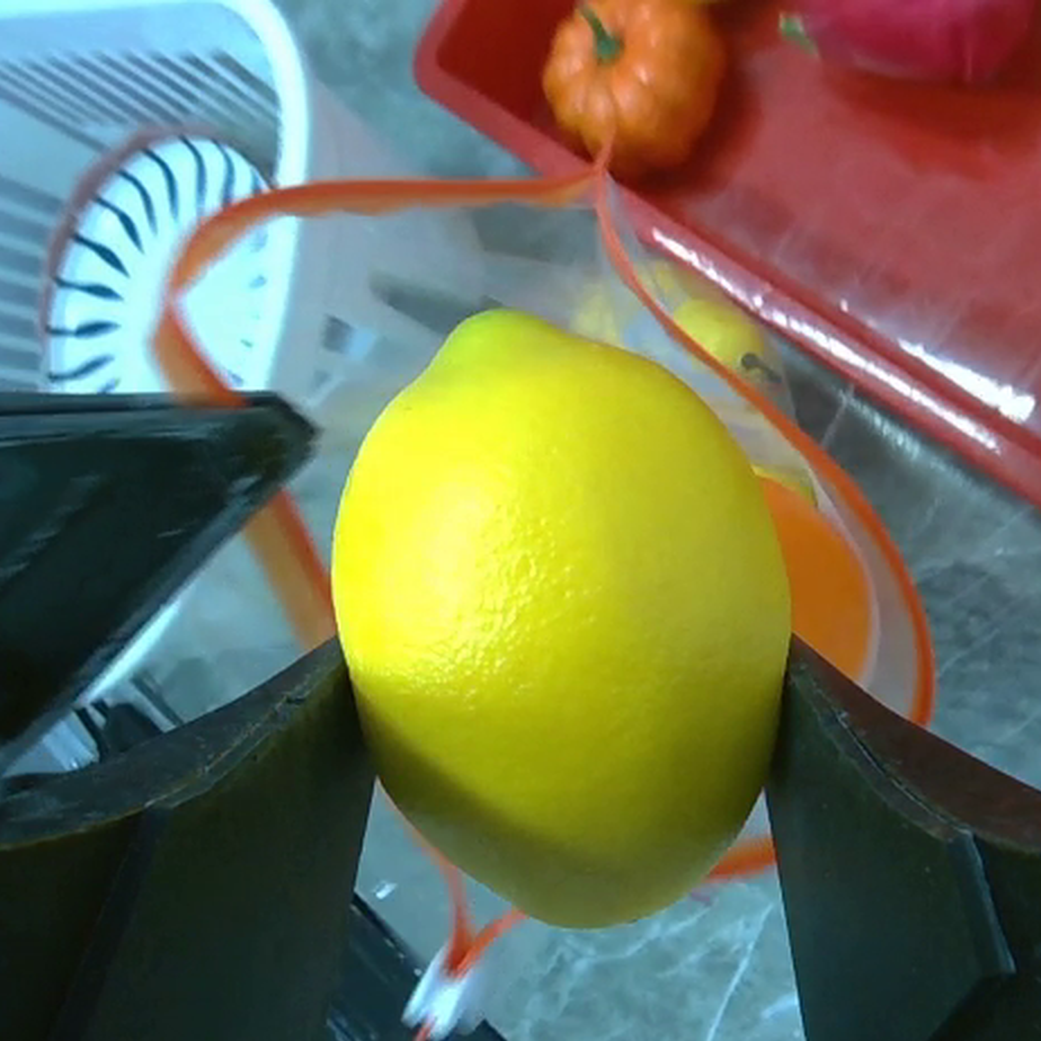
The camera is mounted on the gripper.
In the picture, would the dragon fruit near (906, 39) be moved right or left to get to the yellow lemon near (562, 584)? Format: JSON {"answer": "left"}
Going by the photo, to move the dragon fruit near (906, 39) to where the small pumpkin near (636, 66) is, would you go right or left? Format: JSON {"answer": "left"}
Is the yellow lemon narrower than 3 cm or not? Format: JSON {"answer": false}
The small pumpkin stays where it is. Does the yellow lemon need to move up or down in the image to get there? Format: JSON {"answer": "up"}
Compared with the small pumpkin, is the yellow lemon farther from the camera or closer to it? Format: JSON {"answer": "closer"}
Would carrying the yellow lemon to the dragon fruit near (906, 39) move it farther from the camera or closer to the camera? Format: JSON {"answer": "farther"}
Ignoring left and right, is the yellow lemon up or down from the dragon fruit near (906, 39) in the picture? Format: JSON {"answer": "down"}
